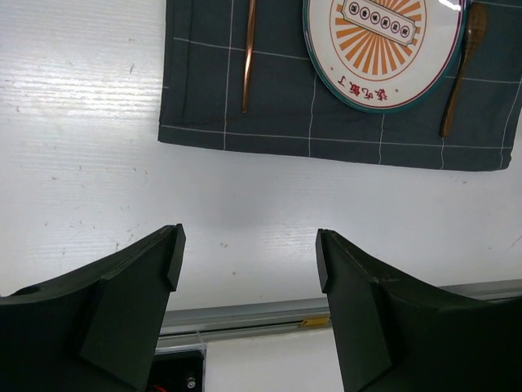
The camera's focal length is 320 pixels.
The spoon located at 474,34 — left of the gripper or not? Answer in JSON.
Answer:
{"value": false}
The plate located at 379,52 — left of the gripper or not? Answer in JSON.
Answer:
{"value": false}
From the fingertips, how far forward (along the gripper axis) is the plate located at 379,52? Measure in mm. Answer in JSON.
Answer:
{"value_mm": 281}
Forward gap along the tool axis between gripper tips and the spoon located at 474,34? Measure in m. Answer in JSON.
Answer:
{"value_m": 0.321}
